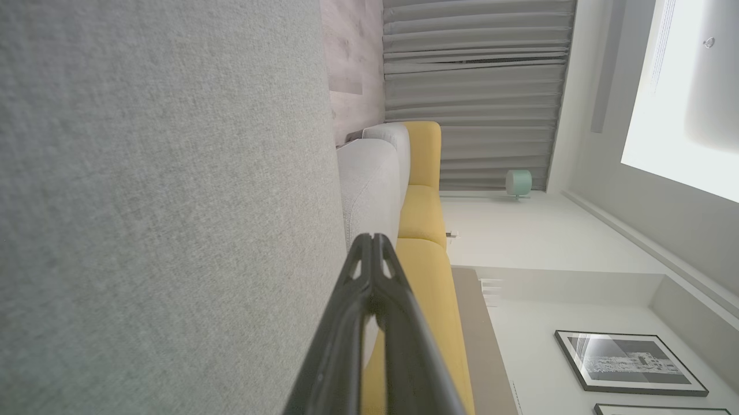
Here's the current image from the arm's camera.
### How far from the camera would you say the point at (157, 62) is (mm)? Leave out the unit.
112

### Checking: how far is the point at (511, 197) from my camera right now (mm)? Leave out the unit.
3371

### What's the depth of the point at (307, 193) in this frame (mm)? Leave out the unit.
257

### dist the point at (157, 62) to the point at (214, 347) (mm)? Leave out the unit.
138

### Give me the direct distance from the point at (194, 342) to the point at (125, 362). Report lengths in mm. Leave out the unit.
32

### How far is the point at (194, 342) from where the picture was taken (mm)? Leave out the unit.
135

